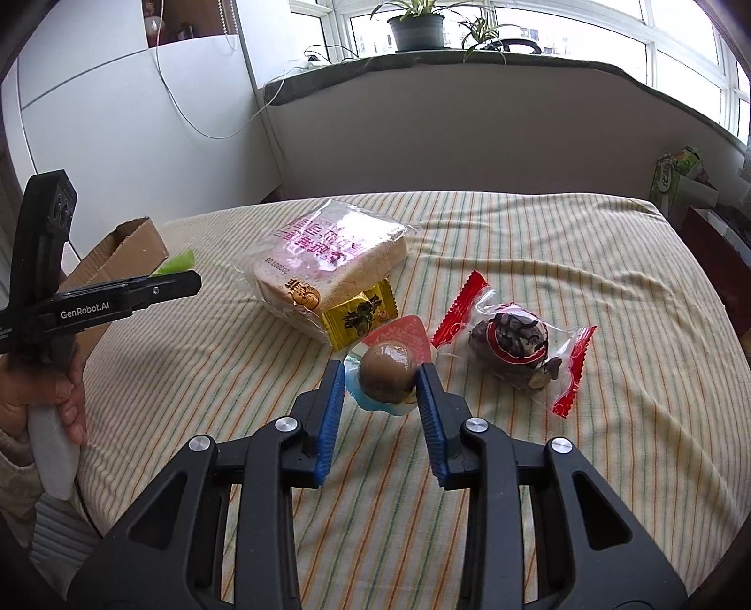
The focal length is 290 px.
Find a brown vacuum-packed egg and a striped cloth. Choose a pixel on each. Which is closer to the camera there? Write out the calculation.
Brown vacuum-packed egg: pixel (387, 365), depth ≈ 11.3 cm
Striped cloth: pixel (202, 388), depth ≈ 16.4 cm
Depths: 11.3 < 16.4
Answer: brown vacuum-packed egg
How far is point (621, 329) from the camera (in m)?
0.14
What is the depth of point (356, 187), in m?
0.76
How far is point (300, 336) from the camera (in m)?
0.19
